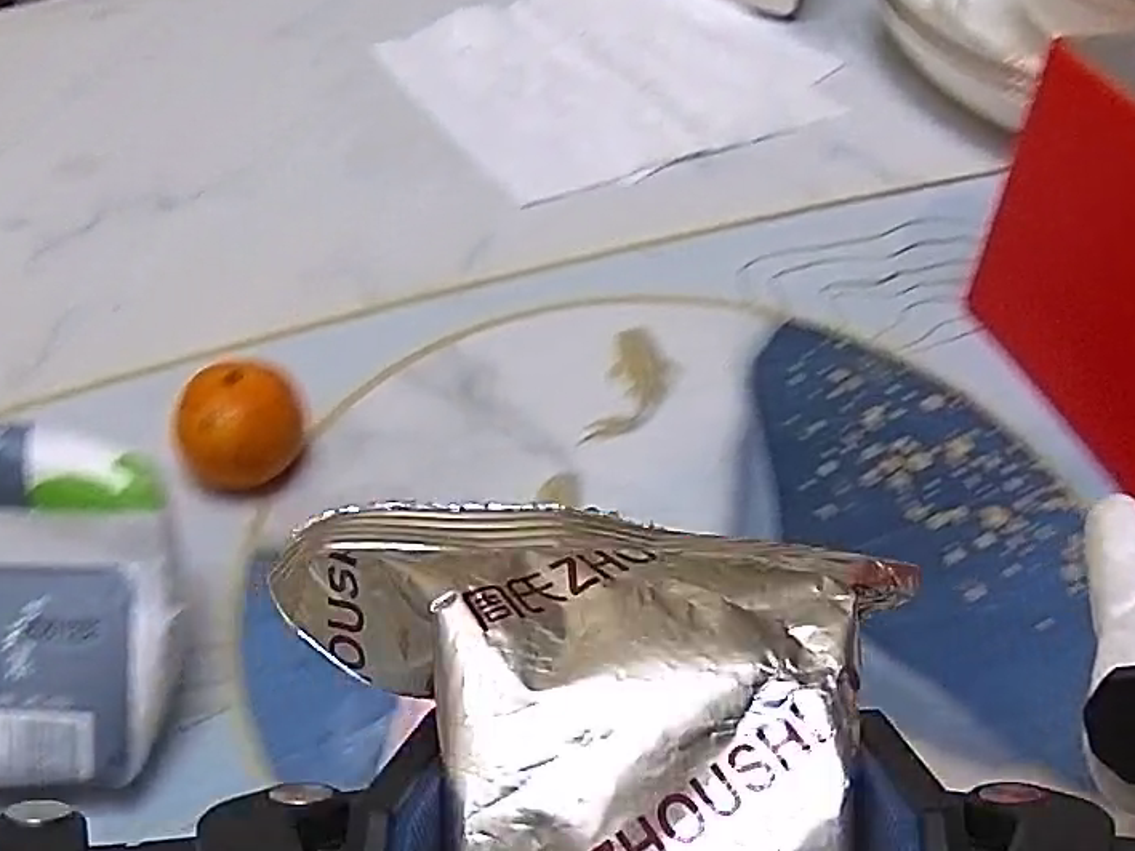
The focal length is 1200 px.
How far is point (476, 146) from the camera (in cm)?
45.5
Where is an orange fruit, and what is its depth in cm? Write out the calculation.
Position in the image: (236, 419)
Opposite edges: (222, 360), (254, 488)
Apparent span = sqrt((254 - 222)^2 + (488 - 360)^2) = 132 px
Physical span ≈ 3.6 cm
Depth = focal length * physical span / apparent span = 1200 * 3.6 / 132 = 32.7 cm
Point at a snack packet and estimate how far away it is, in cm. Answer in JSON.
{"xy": [645, 701], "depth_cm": 13.4}
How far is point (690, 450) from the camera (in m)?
0.354
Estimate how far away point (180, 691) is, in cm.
27.3
